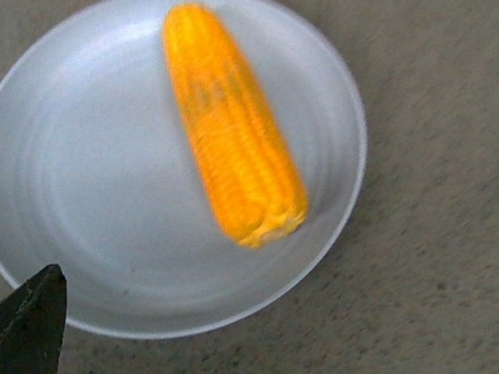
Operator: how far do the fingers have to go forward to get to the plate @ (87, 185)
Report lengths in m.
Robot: 0.189m
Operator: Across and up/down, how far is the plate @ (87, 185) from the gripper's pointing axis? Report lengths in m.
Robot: 0.099m to the left; 0.103m down
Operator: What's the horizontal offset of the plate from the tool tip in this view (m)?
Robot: 0.099m to the left
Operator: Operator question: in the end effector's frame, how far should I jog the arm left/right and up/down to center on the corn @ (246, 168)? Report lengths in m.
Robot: 0.005m to the left; 0.066m down
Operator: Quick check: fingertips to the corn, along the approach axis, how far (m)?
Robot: 0.148m
